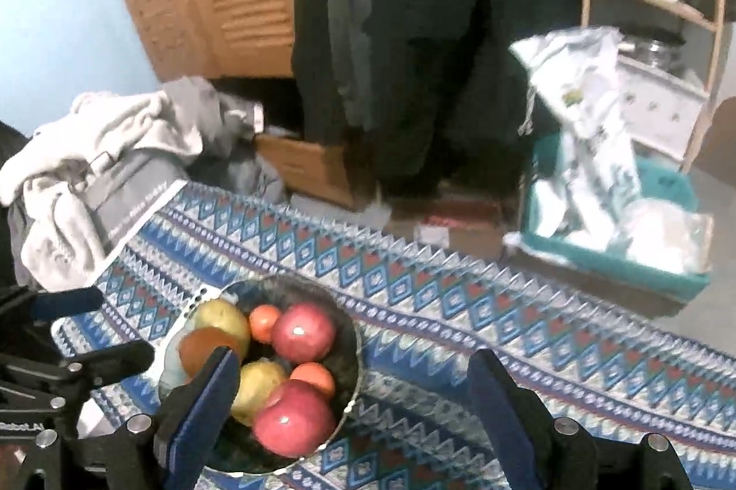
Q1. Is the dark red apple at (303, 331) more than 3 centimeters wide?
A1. Yes

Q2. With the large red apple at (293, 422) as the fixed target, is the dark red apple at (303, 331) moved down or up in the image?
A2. down

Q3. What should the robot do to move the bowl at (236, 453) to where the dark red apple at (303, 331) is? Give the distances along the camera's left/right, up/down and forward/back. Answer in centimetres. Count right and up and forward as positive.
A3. [+7.8, +13.9, +1.9]

